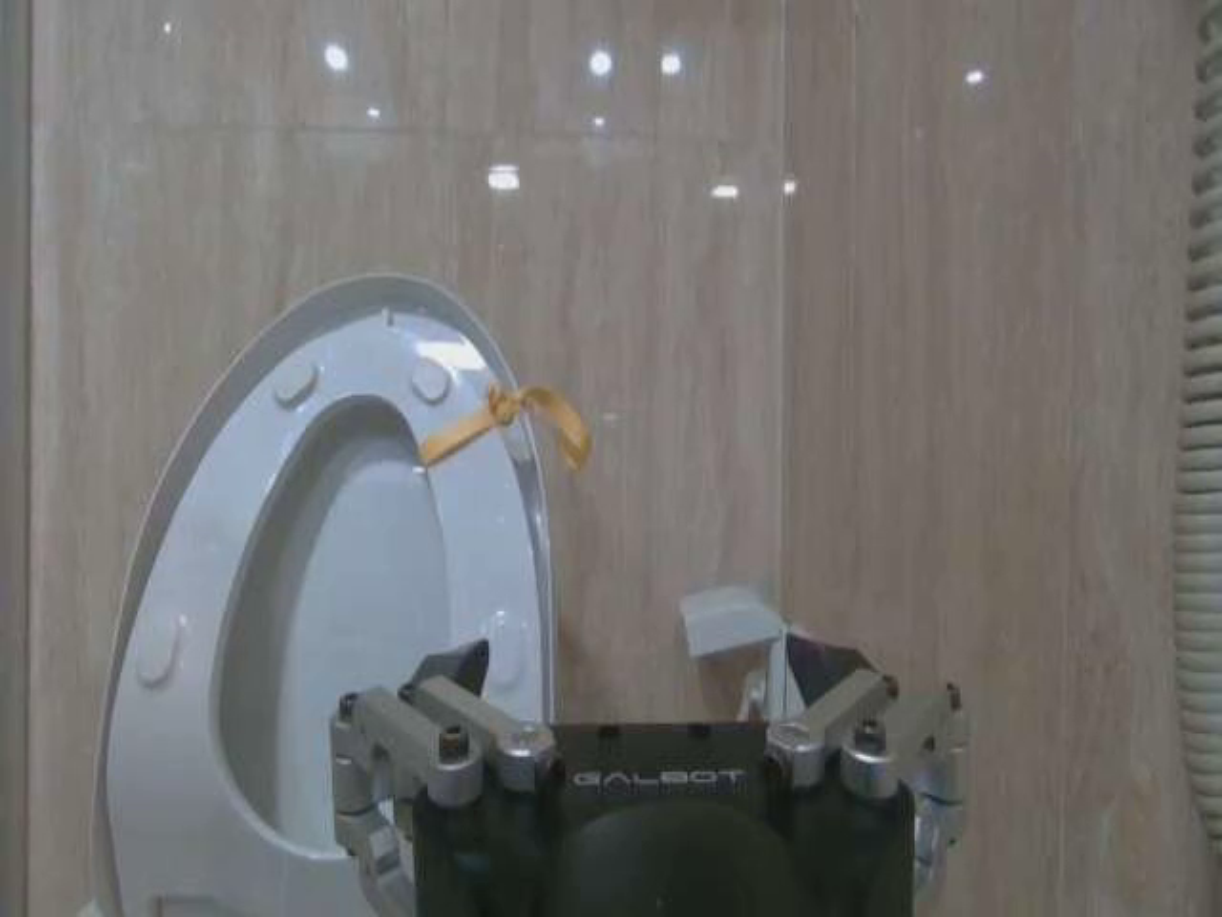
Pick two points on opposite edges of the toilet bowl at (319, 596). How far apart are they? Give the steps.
Actual size ≈ 38.2 cm
Edges: (125, 596), (550, 596)
Size in pixels = 550 − 125 = 425 px
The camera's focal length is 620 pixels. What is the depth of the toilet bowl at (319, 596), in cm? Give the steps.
Distance = focal length × actual size ÷ size in pixels = 620 × 38.2 ÷ 425 = 55.7 cm
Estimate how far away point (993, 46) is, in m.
0.38
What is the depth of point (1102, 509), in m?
0.28
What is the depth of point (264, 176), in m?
0.85
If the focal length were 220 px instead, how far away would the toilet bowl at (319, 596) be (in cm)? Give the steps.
Distance = focal length × actual size ÷ size in pixels = 220 × 38.2 ÷ 425 = 19.8 cm
